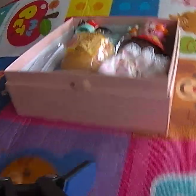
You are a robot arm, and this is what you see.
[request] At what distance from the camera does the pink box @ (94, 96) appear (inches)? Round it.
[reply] 9in
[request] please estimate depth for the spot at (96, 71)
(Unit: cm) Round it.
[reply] 23cm
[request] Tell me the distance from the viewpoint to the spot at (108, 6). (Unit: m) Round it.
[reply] 0.44m
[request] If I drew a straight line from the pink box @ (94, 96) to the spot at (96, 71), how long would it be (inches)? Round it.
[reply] 1in
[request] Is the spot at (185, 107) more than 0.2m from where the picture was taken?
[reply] yes
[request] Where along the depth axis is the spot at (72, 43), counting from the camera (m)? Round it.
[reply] 0.25m
